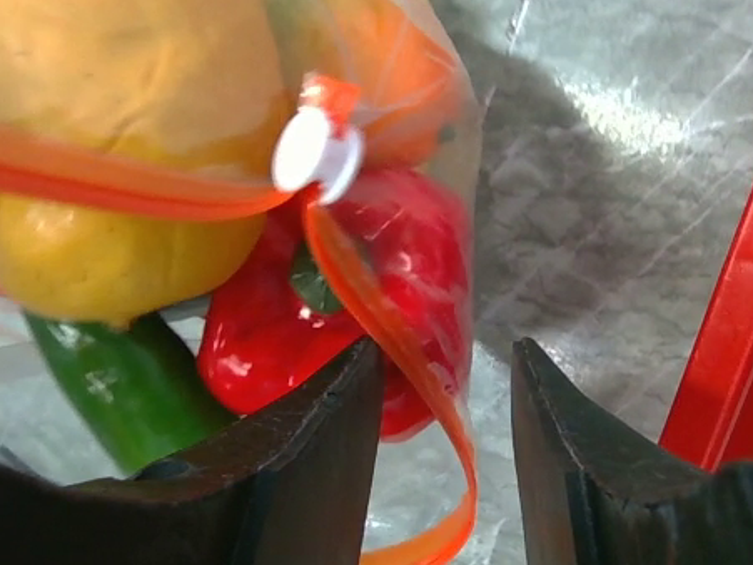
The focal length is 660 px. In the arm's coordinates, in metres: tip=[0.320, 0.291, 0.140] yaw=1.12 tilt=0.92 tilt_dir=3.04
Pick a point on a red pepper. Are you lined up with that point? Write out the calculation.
Red pepper: pixel (277, 323)
Going straight down, the gripper lands at: (443, 352)
Gap right in the image: about -0.037 m
Gap up in the image: about 0.006 m
Image right, in the arm's axes = (cos(yaw), sin(yaw)) = (cos(1.12), sin(1.12)) = (0.436, 0.900)
Image up, in the arm's axes = (-sin(yaw), cos(yaw)) = (-0.900, 0.436)
Move = gap right * image right + gap up * image up = -0.037 * (0.436, 0.900) + 0.006 * (-0.900, 0.436) = (-0.022, -0.031) m
New position = tip + move = (0.320, 0.291) + (-0.022, -0.031) = (0.298, 0.260) m
Distance to move = sqrt((-0.022)^2 + (-0.031)^2) = 0.038 m
Lined up (within 0.02 m)? 0.038 >= 0.02, so no
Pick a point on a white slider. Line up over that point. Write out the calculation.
White slider: pixel (311, 156)
Going straight down, the gripper lands at: (443, 352)
Gap right in the image: about -0.006 m
Gap up in the image: about 0.040 m
Image right, in the arm's axes = (cos(yaw), sin(yaw)) = (cos(1.12), sin(1.12)) = (0.436, 0.900)
Image up, in the arm's axes = (-sin(yaw), cos(yaw)) = (-0.900, 0.436)
Move = gap right * image right + gap up * image up = -0.006 * (0.436, 0.900) + 0.040 * (-0.900, 0.436) = (-0.039, 0.012) m
New position = tip + move = (0.320, 0.291) + (-0.039, 0.012) = (0.281, 0.303) m
Distance to move = sqrt((-0.039)^2 + 0.012^2) = 0.041 m
Lined up before the move (within 0.02 m)? 0.041 >= 0.02, so no
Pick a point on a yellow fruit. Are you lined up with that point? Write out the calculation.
Yellow fruit: pixel (114, 35)
Going straight down, the gripper lands at: (443, 352)
Gap right in the image: about -0.037 m
Gap up in the image: about 0.061 m
Image right, in the arm's axes = (cos(yaw), sin(yaw)) = (cos(1.12), sin(1.12)) = (0.436, 0.900)
Image up, in the arm's axes = (-sin(yaw), cos(yaw)) = (-0.900, 0.436)
Move = gap right * image right + gap up * image up = -0.037 * (0.436, 0.900) + 0.061 * (-0.900, 0.436) = (-0.071, -0.007) m
New position = tip + move = (0.320, 0.291) + (-0.071, -0.007) = (0.249, 0.284) m
Distance to move = sqrt((-0.071)^2 + (-0.007)^2) = 0.071 m
Lined up (within 0.02 m)? 0.071 >= 0.02, so no
